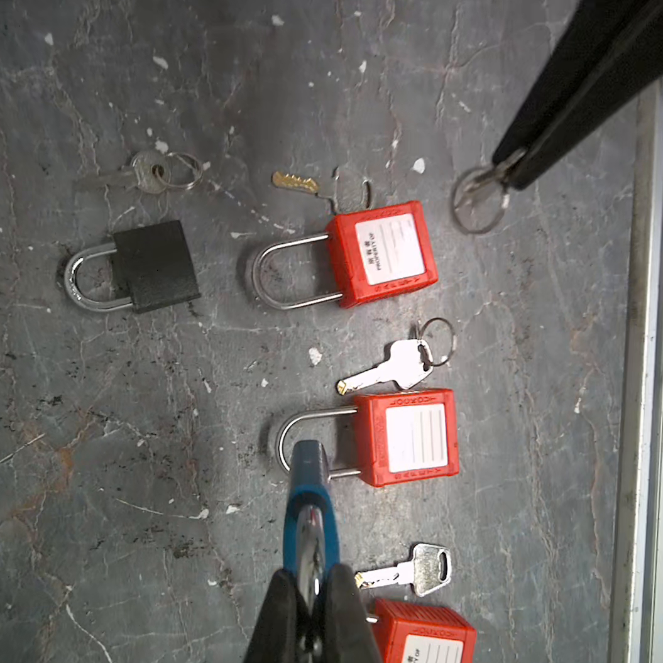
(1) Panning a tight window horizontally from the black padlock @ (152, 257) toward the silver key @ (424, 572): is that a pan to the left or right?
Solution: right
(2) After a 180-degree roll of the camera about its lens axis, is the red padlock @ (383, 263) pictured to the right or left of the black padlock @ (152, 257)?
Solution: left
